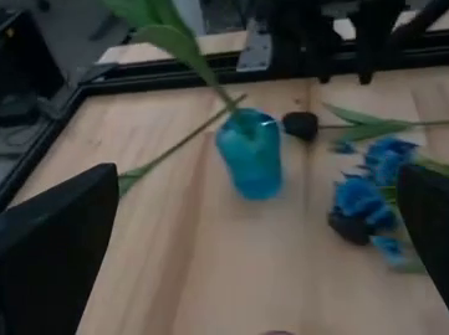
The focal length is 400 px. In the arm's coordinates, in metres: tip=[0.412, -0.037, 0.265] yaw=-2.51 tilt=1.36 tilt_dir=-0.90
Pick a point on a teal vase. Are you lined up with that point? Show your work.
Teal vase: pixel (249, 150)
Going straight down, the gripper lands: below the picture
Offset right in the picture ≈ -0.024 m
Offset up in the picture ≈ 0.240 m
Picture right, in the arm's axes = (cos(yaw), sin(yaw)) = (cos(-2.51), sin(-2.51)) = (-0.807, -0.590)
Picture up, in the arm's axes = (-sin(yaw), cos(yaw)) = (0.590, -0.807)
Move = offset right × picture right + offset up × picture up = -0.024 × (-0.807, -0.590) + 0.240 × (0.590, -0.807) = (0.161, -0.180) m
Target = tip + move = (0.412, -0.037) + (0.161, -0.180) = (0.573, -0.217) m
Distance to move = √(0.161² + (-0.180)²) = 0.241 m
Lined up (within 0.02 m)? 0.241 ≥ 0.02, so no
